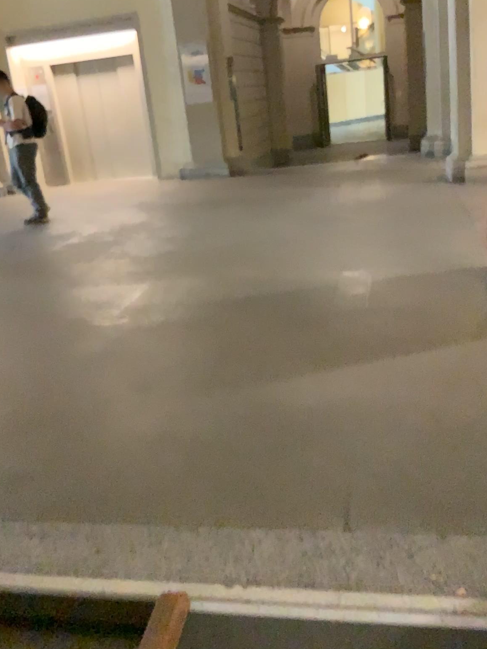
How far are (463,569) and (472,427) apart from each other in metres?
0.78

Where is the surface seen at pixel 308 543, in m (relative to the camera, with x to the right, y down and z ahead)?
(0.19, 0.63, 1.99)

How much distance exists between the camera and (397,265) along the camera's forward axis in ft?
15.2

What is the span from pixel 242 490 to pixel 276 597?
53 centimetres

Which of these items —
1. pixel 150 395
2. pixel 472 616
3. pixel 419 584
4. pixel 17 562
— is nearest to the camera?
pixel 472 616

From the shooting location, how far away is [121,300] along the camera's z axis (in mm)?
4608

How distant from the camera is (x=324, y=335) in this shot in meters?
3.57

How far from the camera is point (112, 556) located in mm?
2032

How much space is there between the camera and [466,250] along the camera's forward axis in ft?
15.7

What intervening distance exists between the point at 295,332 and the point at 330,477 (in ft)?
4.74

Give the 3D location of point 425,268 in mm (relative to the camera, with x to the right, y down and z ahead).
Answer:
(1207, -368, 4481)

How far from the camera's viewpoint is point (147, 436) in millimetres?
2729

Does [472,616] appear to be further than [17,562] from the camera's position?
No

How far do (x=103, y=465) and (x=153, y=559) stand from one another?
63 centimetres

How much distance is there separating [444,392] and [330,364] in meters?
0.59

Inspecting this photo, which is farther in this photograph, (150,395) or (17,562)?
(150,395)

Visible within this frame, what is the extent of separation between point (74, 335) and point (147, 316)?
465 mm

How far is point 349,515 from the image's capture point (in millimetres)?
2098

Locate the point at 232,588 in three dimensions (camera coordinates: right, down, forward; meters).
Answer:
(-0.03, 0.70, 1.84)

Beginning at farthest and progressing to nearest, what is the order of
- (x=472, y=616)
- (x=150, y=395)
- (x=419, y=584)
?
(x=150, y=395) > (x=419, y=584) > (x=472, y=616)

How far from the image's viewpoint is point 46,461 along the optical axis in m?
2.62

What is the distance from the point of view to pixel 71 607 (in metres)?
1.98
